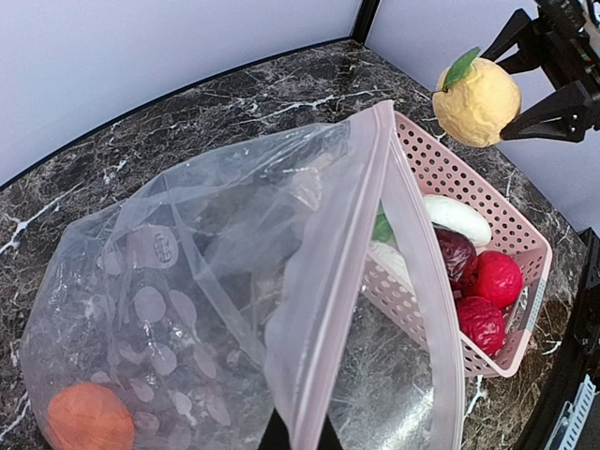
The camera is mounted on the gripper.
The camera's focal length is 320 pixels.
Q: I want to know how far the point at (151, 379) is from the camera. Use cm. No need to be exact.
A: 26 cm
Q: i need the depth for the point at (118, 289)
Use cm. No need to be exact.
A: 30 cm
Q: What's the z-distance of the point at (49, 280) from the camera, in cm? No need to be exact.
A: 28 cm
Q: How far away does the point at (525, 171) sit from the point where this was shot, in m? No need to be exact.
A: 0.56 m
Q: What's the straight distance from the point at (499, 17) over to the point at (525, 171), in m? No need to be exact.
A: 0.33 m
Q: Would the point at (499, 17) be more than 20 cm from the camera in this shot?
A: Yes
